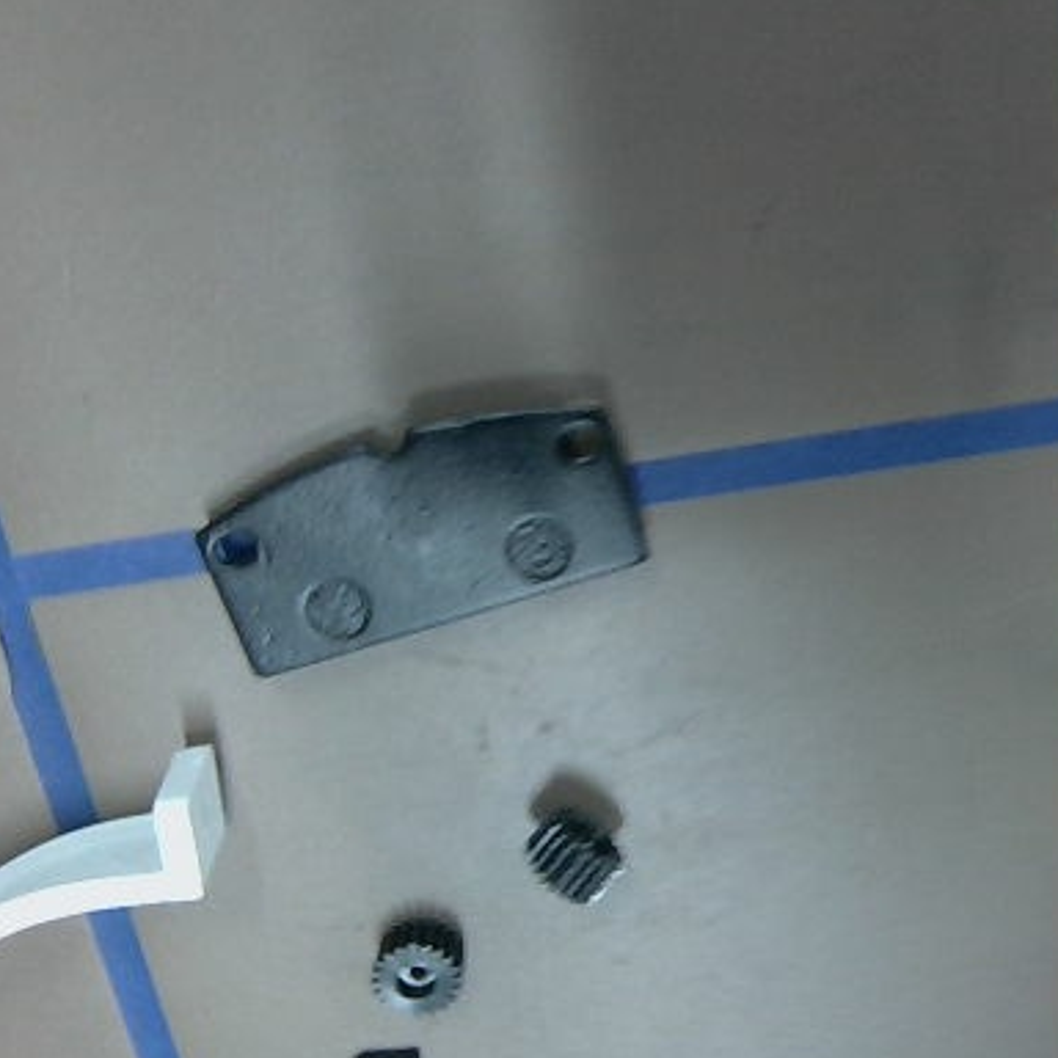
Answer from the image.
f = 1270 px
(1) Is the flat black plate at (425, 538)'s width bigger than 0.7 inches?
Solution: Yes.
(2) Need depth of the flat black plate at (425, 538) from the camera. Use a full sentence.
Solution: The estimated depth of the flat black plate at (425, 538) from the camera is 27.3 centimetres.
